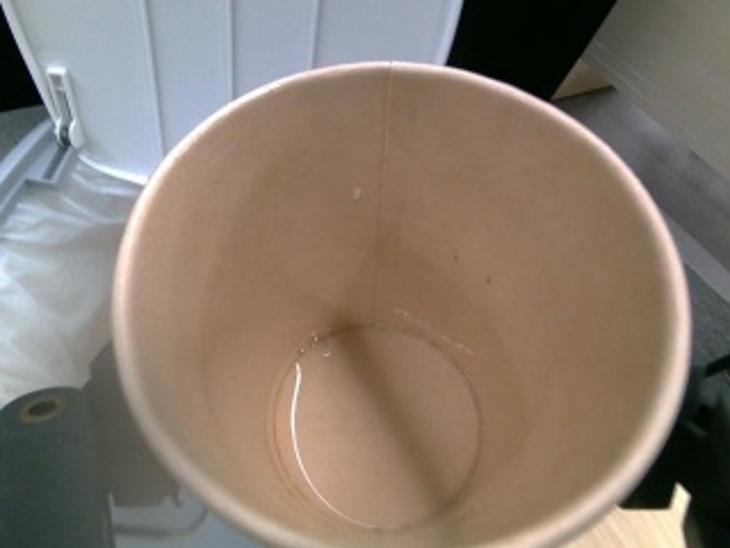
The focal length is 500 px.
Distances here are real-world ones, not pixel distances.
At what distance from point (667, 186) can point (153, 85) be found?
1.873 metres

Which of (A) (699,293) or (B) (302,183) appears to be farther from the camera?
(A) (699,293)

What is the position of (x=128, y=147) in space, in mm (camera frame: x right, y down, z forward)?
(-111, -60, 224)

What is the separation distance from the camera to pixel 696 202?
1.693 m

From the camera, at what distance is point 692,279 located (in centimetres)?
148.7

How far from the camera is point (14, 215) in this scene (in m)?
0.196

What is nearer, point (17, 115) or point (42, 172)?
point (42, 172)

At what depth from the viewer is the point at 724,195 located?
5.673 feet

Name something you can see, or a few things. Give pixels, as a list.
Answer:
- cup (402, 309)

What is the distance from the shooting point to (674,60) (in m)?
1.424

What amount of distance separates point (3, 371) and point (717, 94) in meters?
1.664

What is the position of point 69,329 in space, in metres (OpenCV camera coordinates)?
(-0.153, 0.029, 0.243)

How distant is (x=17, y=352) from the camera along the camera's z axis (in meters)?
0.197

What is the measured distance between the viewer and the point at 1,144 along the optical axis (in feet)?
4.357

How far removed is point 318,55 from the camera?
19.7 centimetres

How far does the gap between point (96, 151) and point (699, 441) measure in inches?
9.61

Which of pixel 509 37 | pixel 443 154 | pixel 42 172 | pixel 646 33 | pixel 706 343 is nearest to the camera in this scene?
pixel 443 154
